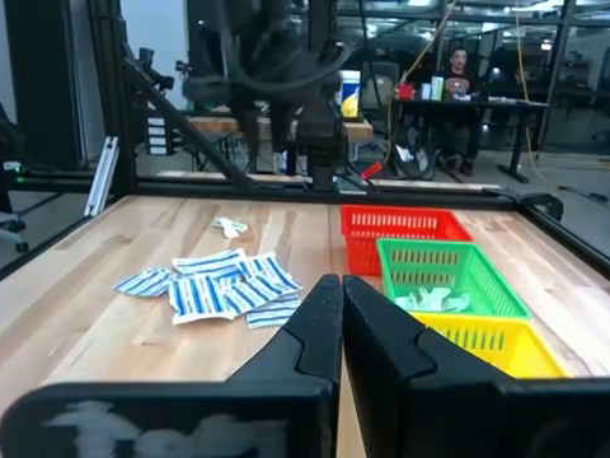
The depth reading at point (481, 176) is 4.03 metres.
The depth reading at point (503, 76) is 4.15 metres.
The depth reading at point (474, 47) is 4.06 metres.
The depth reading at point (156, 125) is 0.78 metres.
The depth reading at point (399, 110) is 4.04 metres.
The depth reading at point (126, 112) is 0.71 metres.
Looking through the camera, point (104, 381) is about 0.33 metres away.
